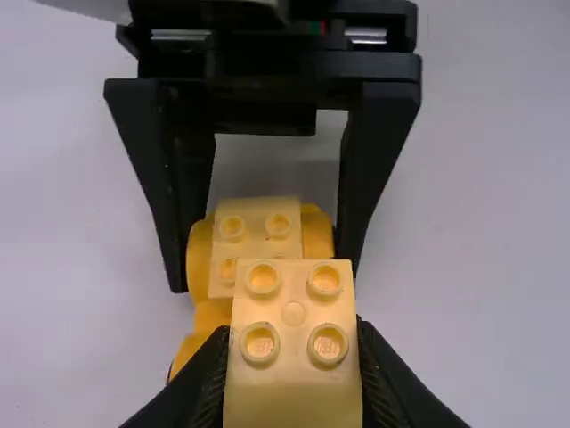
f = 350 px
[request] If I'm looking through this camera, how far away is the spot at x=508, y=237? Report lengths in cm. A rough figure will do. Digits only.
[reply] 16
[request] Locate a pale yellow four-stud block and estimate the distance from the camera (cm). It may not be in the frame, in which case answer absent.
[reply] x=295, y=374, 8 cm
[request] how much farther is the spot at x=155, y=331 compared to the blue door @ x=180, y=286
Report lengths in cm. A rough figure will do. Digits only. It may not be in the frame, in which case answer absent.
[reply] absent
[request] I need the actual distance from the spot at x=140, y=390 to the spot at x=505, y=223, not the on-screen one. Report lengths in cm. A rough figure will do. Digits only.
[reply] 18
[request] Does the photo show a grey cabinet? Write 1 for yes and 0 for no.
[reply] 0
